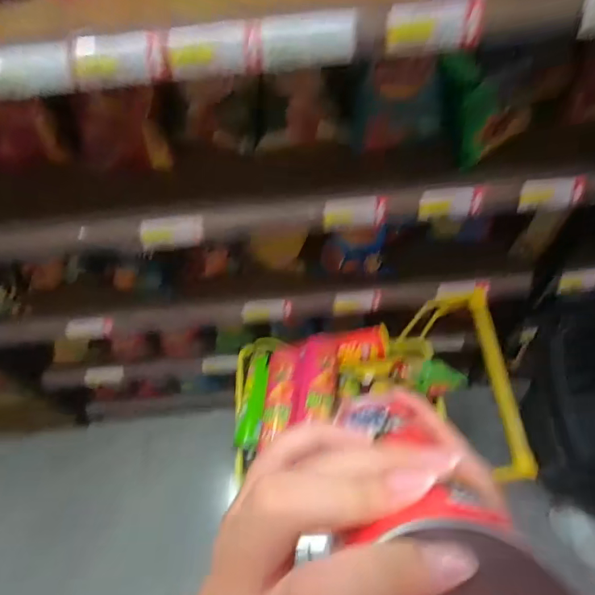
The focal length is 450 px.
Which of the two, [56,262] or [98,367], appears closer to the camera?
[56,262]

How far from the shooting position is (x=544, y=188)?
0.672m

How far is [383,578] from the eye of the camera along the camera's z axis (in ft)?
0.346

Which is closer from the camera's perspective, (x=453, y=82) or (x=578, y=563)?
(x=453, y=82)

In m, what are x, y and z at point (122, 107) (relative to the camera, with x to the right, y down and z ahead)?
(-0.252, -0.274, 0.665)

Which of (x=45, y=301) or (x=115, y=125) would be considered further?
(x=45, y=301)

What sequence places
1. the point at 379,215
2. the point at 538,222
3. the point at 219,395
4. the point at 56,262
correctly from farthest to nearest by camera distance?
the point at 219,395, the point at 56,262, the point at 538,222, the point at 379,215

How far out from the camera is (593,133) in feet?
2.342

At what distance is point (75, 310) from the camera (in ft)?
3.132

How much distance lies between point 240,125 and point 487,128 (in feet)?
1.211

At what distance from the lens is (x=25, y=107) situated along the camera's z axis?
68.4 centimetres

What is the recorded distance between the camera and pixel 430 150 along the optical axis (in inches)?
26.73

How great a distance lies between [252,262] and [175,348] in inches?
13.52

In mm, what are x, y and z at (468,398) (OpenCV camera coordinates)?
(494, 293, 1302)

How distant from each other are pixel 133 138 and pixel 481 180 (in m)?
0.531

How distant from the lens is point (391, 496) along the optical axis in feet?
0.412

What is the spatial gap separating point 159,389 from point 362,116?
0.951 metres

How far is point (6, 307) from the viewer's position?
902mm

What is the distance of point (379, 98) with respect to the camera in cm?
66.6

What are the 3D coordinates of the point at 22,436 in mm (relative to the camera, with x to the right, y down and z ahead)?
(-824, 418, 1357)

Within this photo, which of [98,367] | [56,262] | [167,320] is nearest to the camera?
[56,262]

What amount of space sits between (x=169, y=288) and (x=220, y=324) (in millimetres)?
154

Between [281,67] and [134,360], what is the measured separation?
0.853 meters
